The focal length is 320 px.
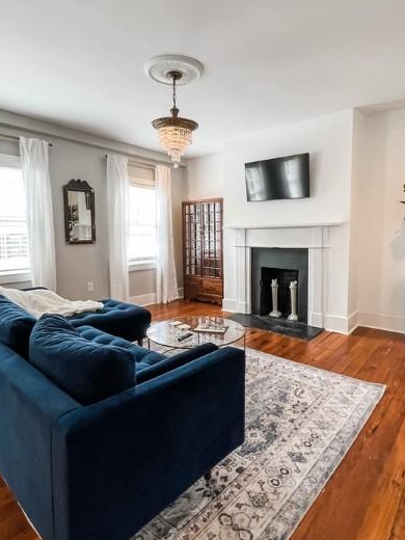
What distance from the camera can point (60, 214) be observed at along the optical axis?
426 centimetres

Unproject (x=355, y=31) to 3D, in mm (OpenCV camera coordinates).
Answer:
(1062, -1654, 2118)

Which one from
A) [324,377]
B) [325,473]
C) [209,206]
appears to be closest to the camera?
[325,473]

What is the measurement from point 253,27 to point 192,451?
2.54m

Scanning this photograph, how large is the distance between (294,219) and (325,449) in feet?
9.56

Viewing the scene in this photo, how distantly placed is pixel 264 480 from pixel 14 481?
1.14m

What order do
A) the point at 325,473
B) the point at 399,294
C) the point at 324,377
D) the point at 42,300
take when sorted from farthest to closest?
1. the point at 399,294
2. the point at 42,300
3. the point at 324,377
4. the point at 325,473

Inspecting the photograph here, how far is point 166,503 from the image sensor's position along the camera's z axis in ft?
4.29

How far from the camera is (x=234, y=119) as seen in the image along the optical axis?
3840 mm

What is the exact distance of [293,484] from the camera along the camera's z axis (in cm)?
160

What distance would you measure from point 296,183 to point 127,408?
3.56 metres

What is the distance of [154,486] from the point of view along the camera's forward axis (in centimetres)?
124

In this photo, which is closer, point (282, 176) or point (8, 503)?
point (8, 503)

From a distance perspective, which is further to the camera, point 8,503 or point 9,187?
point 9,187

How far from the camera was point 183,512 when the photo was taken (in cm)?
146

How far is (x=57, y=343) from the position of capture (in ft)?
4.27

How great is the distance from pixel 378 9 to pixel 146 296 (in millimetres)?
4568

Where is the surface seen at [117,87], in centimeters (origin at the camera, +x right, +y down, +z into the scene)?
(-80, -174, 297)

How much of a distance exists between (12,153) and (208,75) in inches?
101

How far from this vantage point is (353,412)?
7.11 feet

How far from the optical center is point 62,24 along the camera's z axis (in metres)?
2.06

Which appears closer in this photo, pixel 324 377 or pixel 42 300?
pixel 324 377

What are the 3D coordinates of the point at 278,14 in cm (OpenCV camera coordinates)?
(48, -162, 194)
